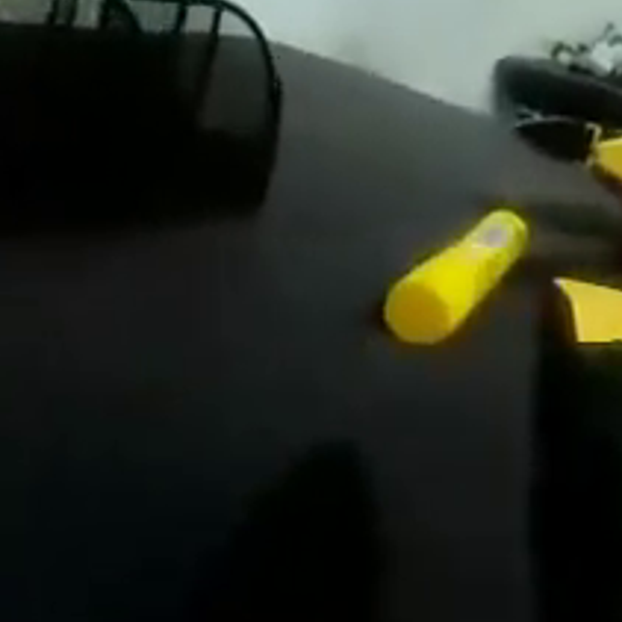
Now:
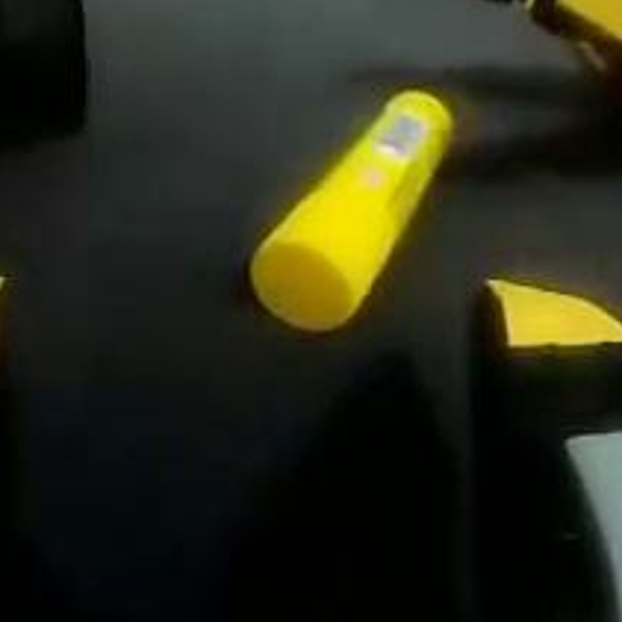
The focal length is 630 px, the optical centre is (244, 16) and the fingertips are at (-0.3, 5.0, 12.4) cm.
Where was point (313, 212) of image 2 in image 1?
[433, 266]
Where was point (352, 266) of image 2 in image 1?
[453, 301]
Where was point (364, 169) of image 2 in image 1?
[467, 248]
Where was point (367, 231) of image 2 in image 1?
[465, 282]
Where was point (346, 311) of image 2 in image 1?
[445, 330]
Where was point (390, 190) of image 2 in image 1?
[483, 263]
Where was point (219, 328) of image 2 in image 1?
[356, 338]
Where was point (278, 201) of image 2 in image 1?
[407, 262]
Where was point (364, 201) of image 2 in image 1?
[466, 265]
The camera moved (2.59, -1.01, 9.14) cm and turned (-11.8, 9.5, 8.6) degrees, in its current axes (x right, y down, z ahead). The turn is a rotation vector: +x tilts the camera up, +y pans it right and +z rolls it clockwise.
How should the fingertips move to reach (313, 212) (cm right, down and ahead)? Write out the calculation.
Match in image 1: (433, 266)
Lens distortion: too large to triangulate
Estimated depth ≈ 15.5 cm
Right of the camera ≈ 1.8 cm
Down from the camera ≈ 5.0 cm
From the fingertips = (right, down, depth) − fingertips = (1.8, 5.0, 15.5) − (-0.3, 5.0, 12.4) = (2.1, 0.0, 3.1) cm
Between the fingers? no
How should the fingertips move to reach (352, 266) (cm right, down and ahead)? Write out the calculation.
Match in image 1: (453, 301)
Lens distortion: too large to triangulate
Estimated depth ≈ 13.9 cm
Right of the camera ≈ 2.5 cm
Down from the camera ≈ 5.9 cm
From the fingertips = (right, down, depth) − fingertips = (2.5, 5.9, 13.9) − (-0.3, 5.0, 12.4) = (2.8, 0.9, 1.5) cm
Between the fingers? maybe
